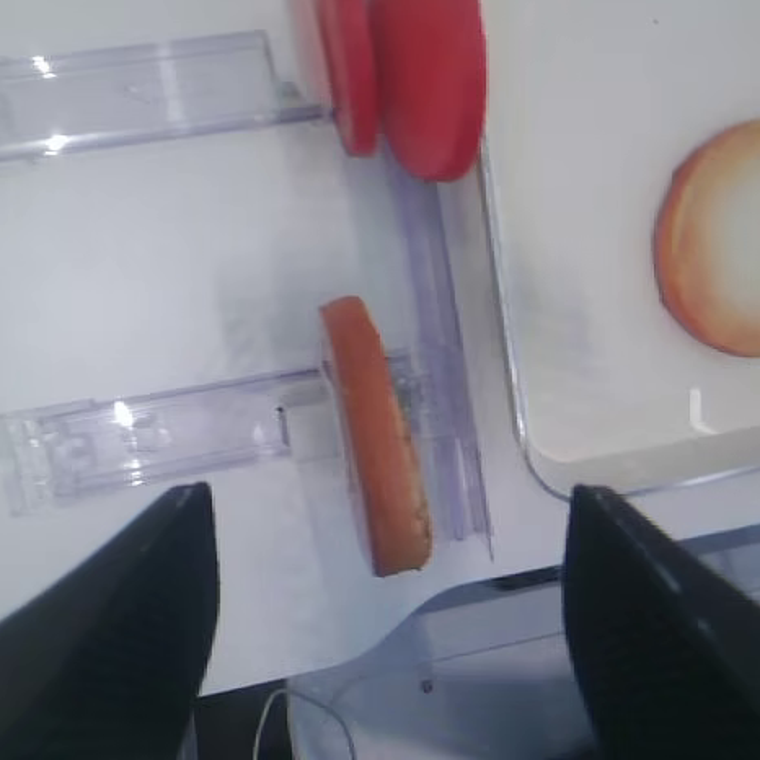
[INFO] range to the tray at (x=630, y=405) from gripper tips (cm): 25.4
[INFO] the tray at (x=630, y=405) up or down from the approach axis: down
